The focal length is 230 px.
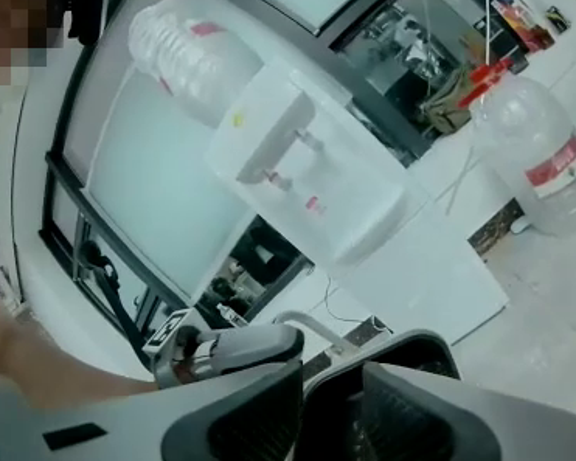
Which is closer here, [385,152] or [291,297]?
[385,152]

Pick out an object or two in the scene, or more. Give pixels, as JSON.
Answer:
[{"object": "water dispenser", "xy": [295, 159]}]

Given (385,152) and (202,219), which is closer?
(385,152)

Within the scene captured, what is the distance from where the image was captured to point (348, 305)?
884 millimetres

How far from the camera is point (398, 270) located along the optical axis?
0.497 m

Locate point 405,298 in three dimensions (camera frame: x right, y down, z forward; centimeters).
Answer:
(28.7, 16.8, 51.2)

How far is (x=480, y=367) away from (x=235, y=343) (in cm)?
60.6

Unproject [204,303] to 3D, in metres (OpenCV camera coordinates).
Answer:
(-0.619, 0.519, 1.650)

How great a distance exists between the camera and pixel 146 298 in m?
1.703

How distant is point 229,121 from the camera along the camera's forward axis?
508 millimetres

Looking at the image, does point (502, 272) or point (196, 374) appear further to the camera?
point (502, 272)

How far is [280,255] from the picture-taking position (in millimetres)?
1965

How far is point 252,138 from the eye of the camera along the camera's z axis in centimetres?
50.3

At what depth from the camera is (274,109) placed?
1.543 ft

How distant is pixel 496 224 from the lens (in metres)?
0.623

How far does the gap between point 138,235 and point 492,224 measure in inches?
80.14

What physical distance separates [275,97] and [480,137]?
51.8 centimetres

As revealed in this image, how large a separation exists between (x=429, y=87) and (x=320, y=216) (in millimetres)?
1077
